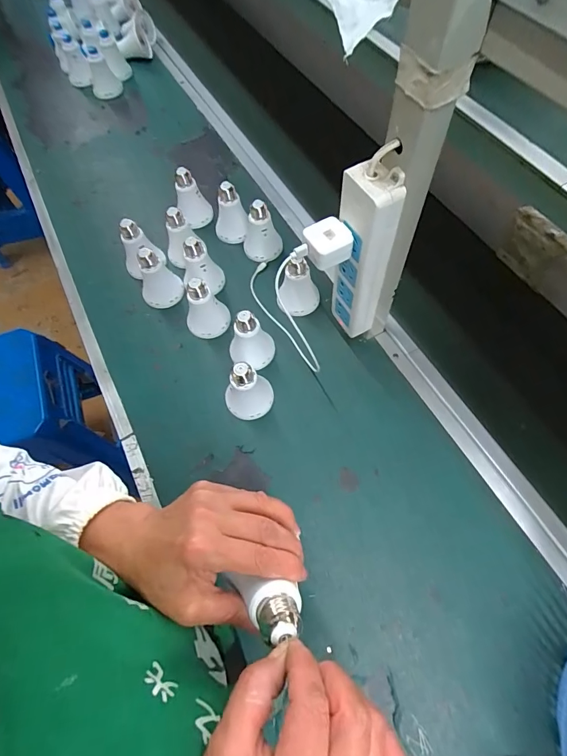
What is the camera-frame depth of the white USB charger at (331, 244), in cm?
39.7
